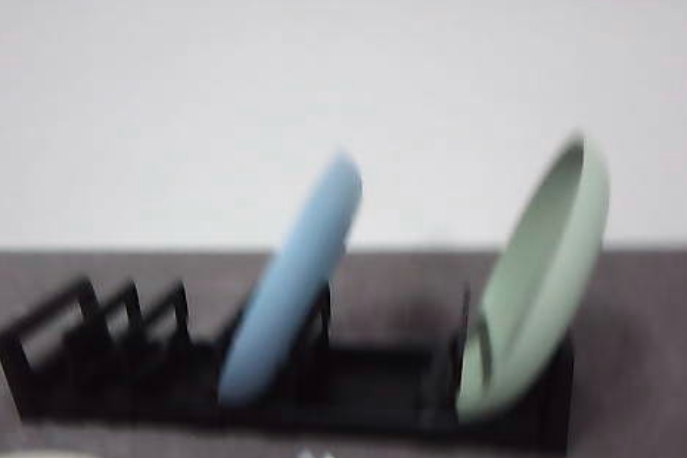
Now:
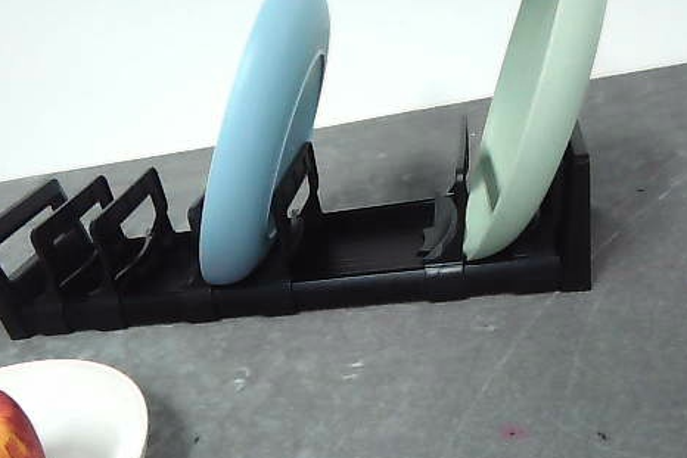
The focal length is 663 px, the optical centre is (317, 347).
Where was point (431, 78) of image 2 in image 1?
[437, 224]
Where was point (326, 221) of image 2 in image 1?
[333, 355]
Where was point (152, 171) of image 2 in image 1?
[179, 282]
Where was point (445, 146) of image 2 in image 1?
[445, 292]
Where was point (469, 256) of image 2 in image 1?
[462, 417]
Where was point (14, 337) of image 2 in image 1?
[24, 420]
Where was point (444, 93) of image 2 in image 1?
[448, 238]
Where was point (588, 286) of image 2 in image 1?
[564, 457]
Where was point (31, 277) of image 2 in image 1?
[52, 367]
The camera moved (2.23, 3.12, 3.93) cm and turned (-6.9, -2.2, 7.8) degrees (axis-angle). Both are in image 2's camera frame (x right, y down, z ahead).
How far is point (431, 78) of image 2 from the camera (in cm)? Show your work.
In image 1: (437, 224)
Lens distortion: small
Without the rotation = (437, 224) rotated by (6.9, 2.2, -7.8) degrees = (444, 120)
Shift in y = 120 - 78 = 42 px
Pixels from centre = 120 - 347 = -227 px
Depth = (focal length * move down - pixels from centre * move ahead) / shift = (663 * 3.12 - (-227) * 3.93) / 42 = (2068.56 - (-892.11)) / 42 = 2960.67 / 42 = 70.5 cm
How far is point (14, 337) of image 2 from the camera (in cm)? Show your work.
In image 1: (24, 420)
Lens distortion: small
Without the rotation = (24, 420) rotated by (6.9, 2.2, -7.8) degrees = (63, 376)
Shift in x = 63 - 14 = 49 px
Pixels from centre = 63 - 317 = -254 px
Depth = (focal length * move right - pixels from centre * move ahead) / shift = (663 * 2.23 - (-254) * 3.93) / 49 = (1478.49 - (-998.22)) / 49 = 2476.71 / 49 = 50.5 cm
